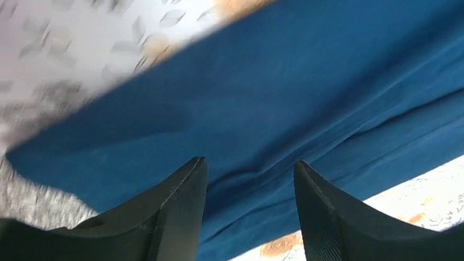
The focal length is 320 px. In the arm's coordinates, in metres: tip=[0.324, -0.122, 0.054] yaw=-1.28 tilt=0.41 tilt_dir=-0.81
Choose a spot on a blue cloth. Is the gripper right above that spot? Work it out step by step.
Blue cloth: at (343, 77)
Where the gripper would land: (226, 122)
Gap right in the picture ≈ 0.069 m
Gap up in the picture ≈ 0.016 m
Picture right, in the arm's axes = (cos(yaw), sin(yaw)) = (cos(-1.28), sin(-1.28)) = (0.287, -0.958)
Picture up, in the arm's axes = (-sin(yaw), cos(yaw)) = (0.958, 0.287)
Move = gap right × picture right + gap up × picture up = 0.069 × (0.287, -0.958) + 0.016 × (0.958, 0.287) = (0.035, -0.062) m
Goal = tip + move = (0.324, -0.122) + (0.035, -0.062) = (0.359, -0.184) m
Length of the move = √(0.035² + (-0.062)²) = 0.071 m
Lined up (within 0.02 m)? 0.071 ≥ 0.02, so no
